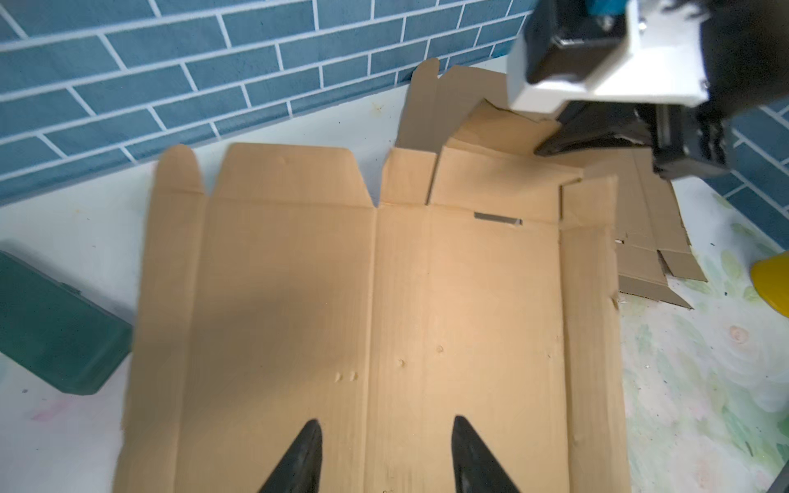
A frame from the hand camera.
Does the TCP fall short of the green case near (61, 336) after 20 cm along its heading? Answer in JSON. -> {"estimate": false}
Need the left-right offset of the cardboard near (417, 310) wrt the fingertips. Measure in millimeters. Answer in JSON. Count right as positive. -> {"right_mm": 33}
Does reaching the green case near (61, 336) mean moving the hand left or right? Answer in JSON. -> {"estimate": "left"}
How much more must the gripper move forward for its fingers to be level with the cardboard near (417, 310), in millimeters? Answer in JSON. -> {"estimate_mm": 144}
